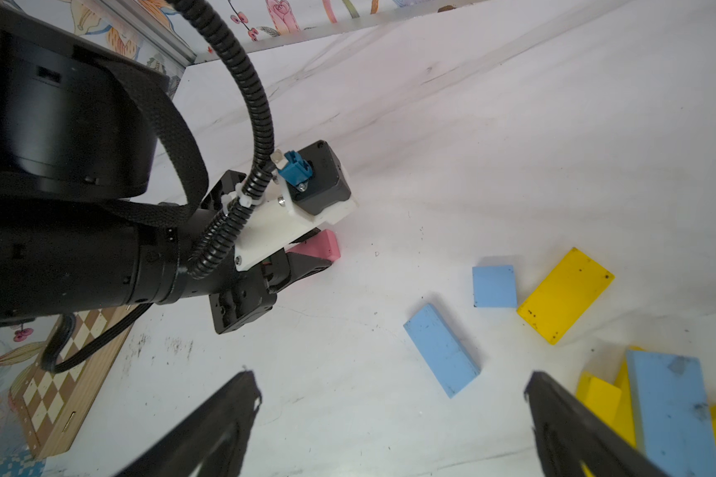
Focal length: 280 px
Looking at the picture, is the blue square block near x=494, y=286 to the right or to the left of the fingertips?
Right.
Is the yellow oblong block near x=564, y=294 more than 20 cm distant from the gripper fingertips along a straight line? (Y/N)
N.
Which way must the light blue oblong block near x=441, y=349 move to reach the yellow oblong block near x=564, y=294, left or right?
Right.
